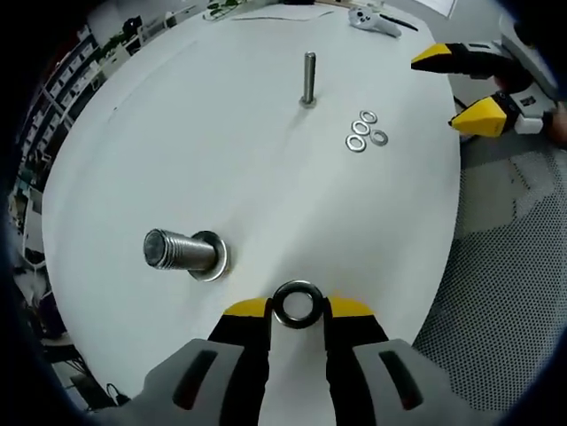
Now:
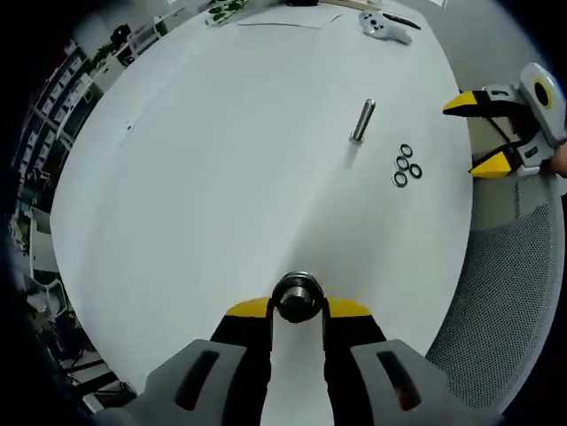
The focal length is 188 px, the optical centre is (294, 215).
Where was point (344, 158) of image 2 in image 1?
[288, 120]
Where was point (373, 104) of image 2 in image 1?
[313, 56]
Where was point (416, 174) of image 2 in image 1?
[380, 140]
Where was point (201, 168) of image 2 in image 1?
[156, 135]
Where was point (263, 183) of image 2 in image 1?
[200, 145]
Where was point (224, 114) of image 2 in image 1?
[188, 91]
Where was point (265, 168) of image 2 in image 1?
[206, 131]
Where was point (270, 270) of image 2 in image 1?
[187, 233]
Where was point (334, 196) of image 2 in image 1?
[268, 156]
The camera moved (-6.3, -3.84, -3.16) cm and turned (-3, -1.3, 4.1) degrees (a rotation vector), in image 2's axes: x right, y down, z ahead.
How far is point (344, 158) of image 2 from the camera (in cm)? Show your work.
Same point in image 1: (288, 120)
Lens distortion: too large to triangulate
Depth by eye ≈ 19.4 cm
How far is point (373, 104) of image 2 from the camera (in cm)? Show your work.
Same point in image 1: (313, 56)
Lens distortion: too large to triangulate
Depth by eye ≈ 13.9 cm
